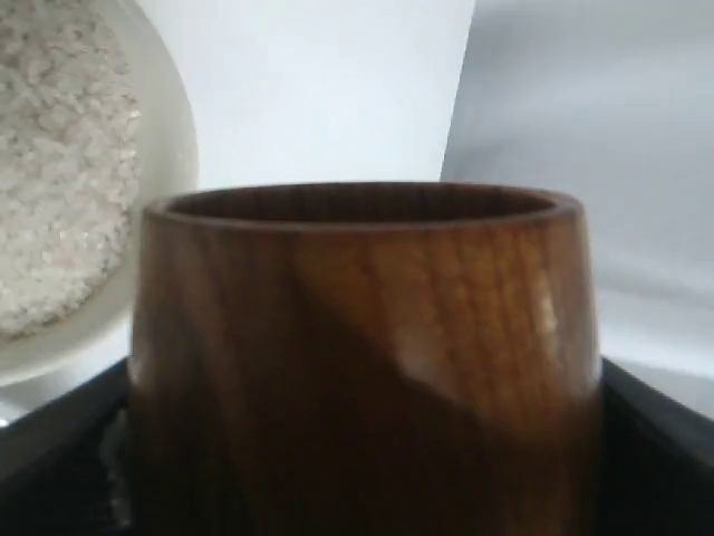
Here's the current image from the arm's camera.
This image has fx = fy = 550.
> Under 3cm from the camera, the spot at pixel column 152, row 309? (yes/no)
no
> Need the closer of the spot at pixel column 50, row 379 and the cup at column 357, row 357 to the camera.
cup at column 357, row 357
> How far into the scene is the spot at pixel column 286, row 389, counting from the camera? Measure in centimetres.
6
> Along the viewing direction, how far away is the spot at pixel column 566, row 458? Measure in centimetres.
8
